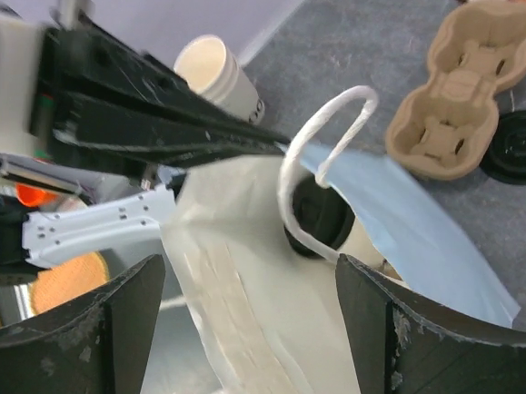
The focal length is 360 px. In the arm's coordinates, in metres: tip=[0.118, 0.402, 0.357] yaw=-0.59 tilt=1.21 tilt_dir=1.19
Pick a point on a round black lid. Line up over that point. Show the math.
Round black lid: pixel (515, 157)
Going straight down, the gripper lands at: (384, 299)
Error right in the picture ≈ 0.160 m
Error up in the picture ≈ 0.147 m
Picture right, in the arm's axes = (cos(yaw), sin(yaw)) = (cos(-0.59), sin(-0.59)) = (0.831, -0.556)
Picture up, in the arm's axes = (-sin(yaw), cos(yaw)) = (0.556, 0.831)
Move = error right × picture right + error up × picture up = 0.160 × (0.831, -0.556) + 0.147 × (0.556, 0.831) = (0.215, 0.033) m
Target = tip + move = (0.118, 0.402) + (0.215, 0.033) = (0.333, 0.435) m
Length of the move = √(0.215² + 0.033²) = 0.218 m
Lined up already (within 0.02 m)? 0.218 ≥ 0.02, so no
